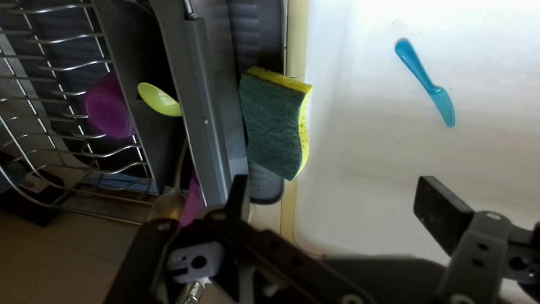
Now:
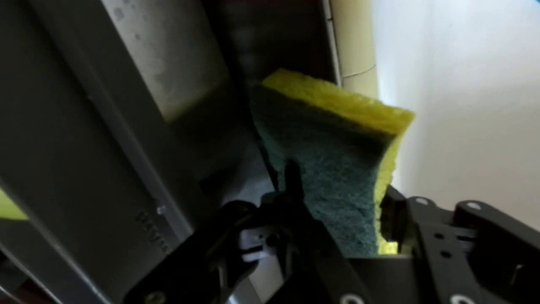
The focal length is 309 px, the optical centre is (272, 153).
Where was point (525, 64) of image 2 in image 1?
[386, 87]
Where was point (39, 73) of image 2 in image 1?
[189, 61]
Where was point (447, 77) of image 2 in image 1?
[346, 85]
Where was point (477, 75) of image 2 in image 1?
[362, 88]
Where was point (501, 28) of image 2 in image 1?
[377, 64]
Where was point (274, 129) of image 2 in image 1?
[253, 96]
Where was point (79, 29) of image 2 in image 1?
[202, 48]
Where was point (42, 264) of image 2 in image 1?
[146, 137]
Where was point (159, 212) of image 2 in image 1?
[206, 122]
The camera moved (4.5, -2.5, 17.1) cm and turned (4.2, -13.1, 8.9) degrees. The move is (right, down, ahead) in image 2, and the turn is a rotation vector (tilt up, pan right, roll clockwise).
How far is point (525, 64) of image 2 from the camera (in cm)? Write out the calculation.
Same point in image 1: (386, 87)
Lens distortion: small
With the camera's turn undone = (386, 87) rotated by (-4.2, 13.1, -8.9) degrees = (461, 80)
Shift in x = 461 - 525 = -64 px
Pixels from centre = 461 - 272 = 189 px
Depth = (focal length * move right - pixels from centre * move ahead) / shift = (309 * 4.5 - 189 * 17.1) / (-64) = (1390.5 - 3231.9) / (-64) = -1841.4 / (-64) = 28.8 cm
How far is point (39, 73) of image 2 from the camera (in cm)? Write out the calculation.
Same point in image 1: (189, 61)
Lens distortion: small
With the camera's turn undone = (189, 61) rotated by (-4.2, 13.1, -8.9) degrees = (251, 96)
Shift in x = 251 - 39 = 212 px
Pixels from centre = 251 - 272 = -21 px
Depth = (focal length * move right - pixels from centre * move ahead) / shift = (309 * 4.5 - (-21) * 17.1) / 212 = (1390.5 - (-359.1)) / 212 = 1749.6 / 212 = 8.3 cm
